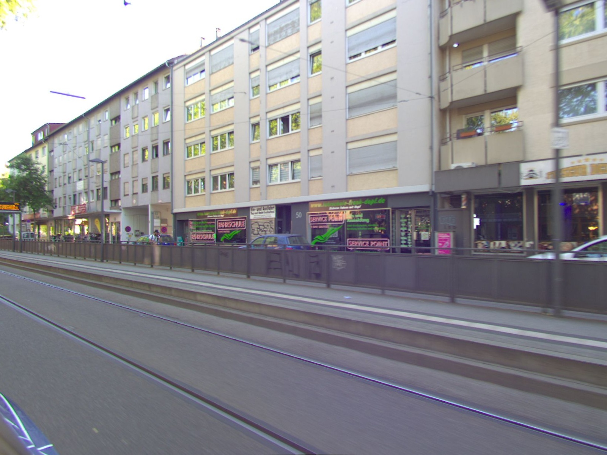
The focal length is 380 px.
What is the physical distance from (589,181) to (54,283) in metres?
17.5

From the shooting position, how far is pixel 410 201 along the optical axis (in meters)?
16.9

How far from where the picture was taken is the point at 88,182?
146 feet

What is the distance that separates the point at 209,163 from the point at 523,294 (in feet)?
80.9

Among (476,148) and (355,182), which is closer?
(476,148)

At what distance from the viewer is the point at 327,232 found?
20.6 meters

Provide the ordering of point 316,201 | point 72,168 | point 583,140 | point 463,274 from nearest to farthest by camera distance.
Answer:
point 463,274, point 583,140, point 316,201, point 72,168

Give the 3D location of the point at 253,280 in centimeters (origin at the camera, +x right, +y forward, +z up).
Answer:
(-132, 1014, -137)

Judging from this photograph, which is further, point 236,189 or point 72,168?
point 72,168

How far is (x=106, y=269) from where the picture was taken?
14.1 m

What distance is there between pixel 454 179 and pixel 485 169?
1.11m

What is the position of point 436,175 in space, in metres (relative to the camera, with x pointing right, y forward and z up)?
(5.64, 15.94, 2.16)

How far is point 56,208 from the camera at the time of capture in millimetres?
52914

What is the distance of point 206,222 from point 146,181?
8.84 metres

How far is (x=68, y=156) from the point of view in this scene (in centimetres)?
4997

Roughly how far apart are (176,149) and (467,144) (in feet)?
76.0

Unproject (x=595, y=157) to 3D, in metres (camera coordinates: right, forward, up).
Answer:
(8.49, 10.75, 1.98)

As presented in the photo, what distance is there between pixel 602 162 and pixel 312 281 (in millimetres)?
9124

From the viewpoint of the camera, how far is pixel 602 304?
202 inches

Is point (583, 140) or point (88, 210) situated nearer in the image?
point (583, 140)

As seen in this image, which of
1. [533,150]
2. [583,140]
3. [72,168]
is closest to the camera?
[583,140]

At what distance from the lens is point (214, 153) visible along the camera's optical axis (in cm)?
2734

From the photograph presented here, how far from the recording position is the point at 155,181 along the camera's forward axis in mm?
36702
